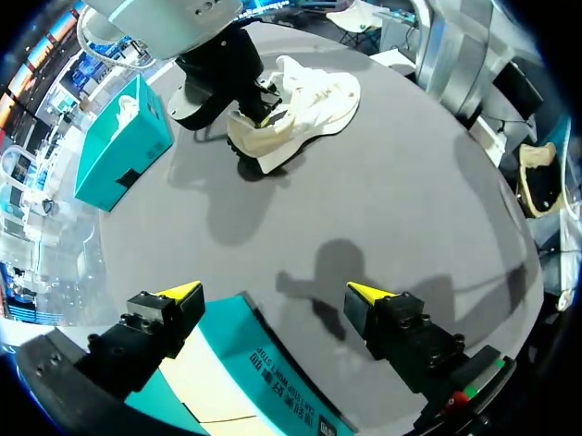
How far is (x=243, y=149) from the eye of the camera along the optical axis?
278 millimetres

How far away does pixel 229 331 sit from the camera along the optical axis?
0.188 metres

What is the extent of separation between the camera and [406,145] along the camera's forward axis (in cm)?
31.2

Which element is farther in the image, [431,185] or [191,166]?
[191,166]

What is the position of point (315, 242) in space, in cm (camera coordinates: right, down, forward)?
(3.8, 3.7, 29.3)

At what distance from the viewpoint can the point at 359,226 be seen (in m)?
0.289

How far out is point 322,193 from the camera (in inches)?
12.31

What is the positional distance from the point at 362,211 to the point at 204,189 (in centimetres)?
28.9

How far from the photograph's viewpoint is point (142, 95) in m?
0.332

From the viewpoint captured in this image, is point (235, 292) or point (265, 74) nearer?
point (235, 292)

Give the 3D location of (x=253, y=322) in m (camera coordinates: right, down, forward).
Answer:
(-0.053, 0.152, 0.250)

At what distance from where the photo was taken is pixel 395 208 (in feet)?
0.942

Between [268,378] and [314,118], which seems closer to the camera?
[268,378]

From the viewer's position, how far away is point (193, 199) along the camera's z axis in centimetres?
34.8

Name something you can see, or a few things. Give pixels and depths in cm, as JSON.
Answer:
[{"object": "shoe", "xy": [304, 101], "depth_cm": 25.6}]

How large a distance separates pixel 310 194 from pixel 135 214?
415mm

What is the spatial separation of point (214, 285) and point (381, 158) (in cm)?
36.5

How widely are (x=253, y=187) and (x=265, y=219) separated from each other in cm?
6.4
